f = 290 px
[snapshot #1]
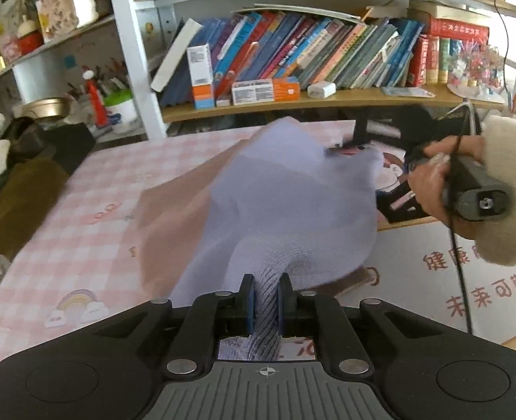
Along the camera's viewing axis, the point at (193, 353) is 2.5 inches out.
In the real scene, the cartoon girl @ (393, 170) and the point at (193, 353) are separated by 17.5 inches, point to point.
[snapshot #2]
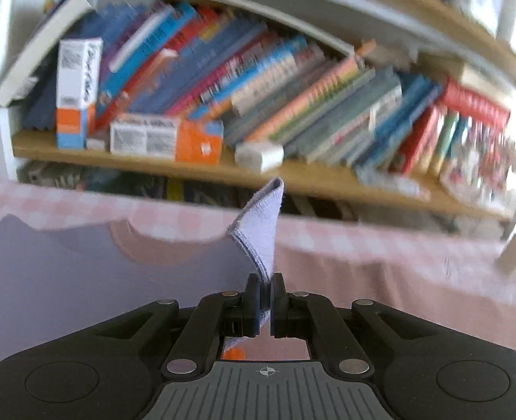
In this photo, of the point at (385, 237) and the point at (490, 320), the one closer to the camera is the point at (490, 320).
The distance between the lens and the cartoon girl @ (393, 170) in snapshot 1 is 16.9 inches.
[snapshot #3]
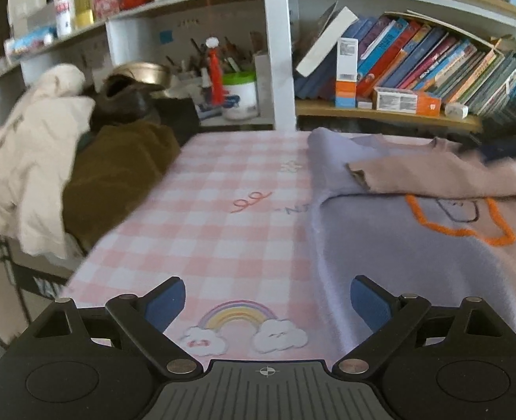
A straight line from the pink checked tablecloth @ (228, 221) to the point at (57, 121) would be 14.4 inches long.
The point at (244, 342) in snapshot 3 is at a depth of 8.3 inches.
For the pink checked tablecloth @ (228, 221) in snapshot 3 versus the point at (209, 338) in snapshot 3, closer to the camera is the point at (209, 338) in snapshot 3.
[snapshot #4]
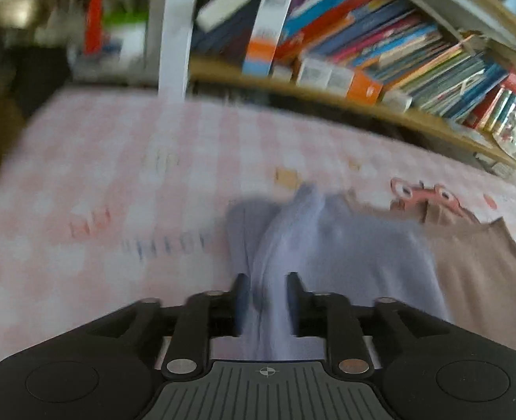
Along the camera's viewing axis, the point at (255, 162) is 12.5 inches out.
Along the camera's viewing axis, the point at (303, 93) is 16.9 inches out.
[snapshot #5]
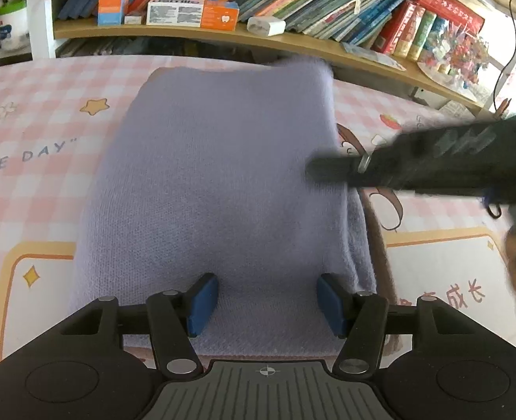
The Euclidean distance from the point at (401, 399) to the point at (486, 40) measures 31.0 inches.
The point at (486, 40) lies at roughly 17.6 inches from the camera.
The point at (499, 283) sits 9.8 inches from the camera.
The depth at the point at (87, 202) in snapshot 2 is 12.2 inches.
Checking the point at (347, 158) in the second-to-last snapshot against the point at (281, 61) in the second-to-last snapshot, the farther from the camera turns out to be the point at (281, 61) in the second-to-last snapshot.
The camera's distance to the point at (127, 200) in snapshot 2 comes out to 13.0 inches.
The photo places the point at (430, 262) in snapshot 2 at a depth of 13.5 inches.
